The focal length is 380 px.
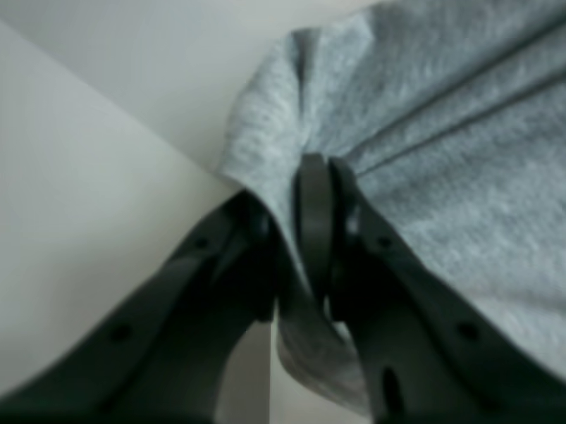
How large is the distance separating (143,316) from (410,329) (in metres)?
0.046

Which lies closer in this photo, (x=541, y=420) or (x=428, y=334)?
(x=541, y=420)

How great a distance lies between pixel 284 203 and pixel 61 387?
2.36 inches

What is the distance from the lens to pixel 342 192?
9.9 centimetres

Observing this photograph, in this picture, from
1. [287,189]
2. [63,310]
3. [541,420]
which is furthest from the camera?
[63,310]

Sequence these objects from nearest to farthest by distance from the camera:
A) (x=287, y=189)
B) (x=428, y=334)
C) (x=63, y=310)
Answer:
(x=428, y=334), (x=287, y=189), (x=63, y=310)

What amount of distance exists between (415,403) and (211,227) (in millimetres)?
57

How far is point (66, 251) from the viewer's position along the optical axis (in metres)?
0.525

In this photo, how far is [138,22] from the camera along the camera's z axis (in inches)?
21.94

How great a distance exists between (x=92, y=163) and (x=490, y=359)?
0.624 metres

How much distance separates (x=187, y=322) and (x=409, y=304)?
41 millimetres

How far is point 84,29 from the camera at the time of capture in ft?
1.898

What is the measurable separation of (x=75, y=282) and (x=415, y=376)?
54.9cm

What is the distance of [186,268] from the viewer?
0.077 metres

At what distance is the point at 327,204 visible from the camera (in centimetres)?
9.6

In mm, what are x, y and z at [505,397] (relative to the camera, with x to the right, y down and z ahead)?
(30, 25, 50)

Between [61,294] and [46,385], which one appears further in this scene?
[61,294]

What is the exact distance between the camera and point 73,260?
528mm

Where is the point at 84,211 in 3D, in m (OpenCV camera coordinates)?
(-0.282, -0.001, 0.557)

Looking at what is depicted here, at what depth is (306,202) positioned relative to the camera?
0.316 ft

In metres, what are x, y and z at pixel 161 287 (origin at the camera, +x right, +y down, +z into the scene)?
(-0.022, 0.014, 0.072)

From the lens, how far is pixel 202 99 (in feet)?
2.124
